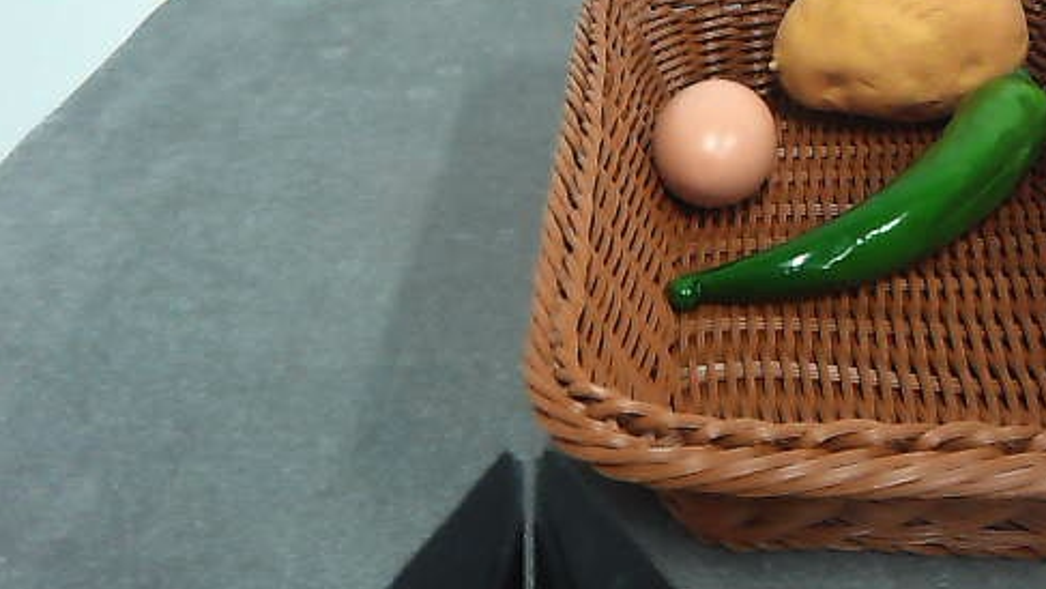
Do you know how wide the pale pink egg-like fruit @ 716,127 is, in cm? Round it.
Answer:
~4 centimetres
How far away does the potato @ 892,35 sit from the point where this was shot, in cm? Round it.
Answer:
~35 centimetres
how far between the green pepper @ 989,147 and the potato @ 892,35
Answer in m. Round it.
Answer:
~0.06 metres
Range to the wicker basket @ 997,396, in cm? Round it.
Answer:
~27 centimetres
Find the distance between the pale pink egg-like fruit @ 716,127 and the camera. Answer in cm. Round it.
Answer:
~33 centimetres
